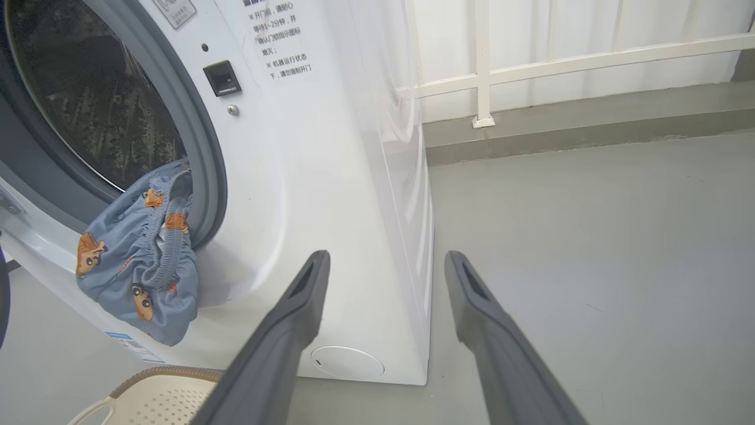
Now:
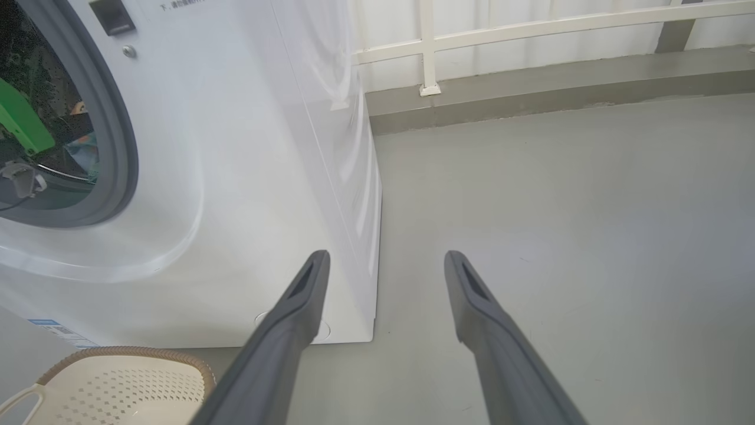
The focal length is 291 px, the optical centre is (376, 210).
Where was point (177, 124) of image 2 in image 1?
[267, 172]
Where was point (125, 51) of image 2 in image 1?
[229, 109]
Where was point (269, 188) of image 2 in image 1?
[346, 234]
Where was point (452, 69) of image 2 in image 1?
[505, 100]
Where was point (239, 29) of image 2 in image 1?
[338, 95]
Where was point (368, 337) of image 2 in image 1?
[422, 381]
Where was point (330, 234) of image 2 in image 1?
[398, 278]
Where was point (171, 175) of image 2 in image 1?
[255, 215]
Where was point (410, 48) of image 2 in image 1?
[465, 82]
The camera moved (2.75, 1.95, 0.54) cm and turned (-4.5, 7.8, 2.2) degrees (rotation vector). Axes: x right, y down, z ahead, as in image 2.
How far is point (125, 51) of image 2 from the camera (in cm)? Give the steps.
Match in image 1: (229, 109)
Lens distortion: too large to triangulate
Estimated depth ≈ 18.1 cm
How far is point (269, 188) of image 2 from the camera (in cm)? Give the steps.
Match in image 1: (346, 234)
Lens distortion: small
Corrected for the turn = (346, 234) rotated by (4.5, -7.8, -2.2) degrees = (306, 213)
Disparity in x = 306 − 269 = 37 px
Pixels from centre = 306 − 376 = -70 px
Depth = (focal length × move right − pixels from centre × move ahead) / disparity = (291 × 2.75 − (-70) × 0.54) / 37 = (800.25 − (-37.8)) / 37 = 838.05 / 37 = 22.6 cm
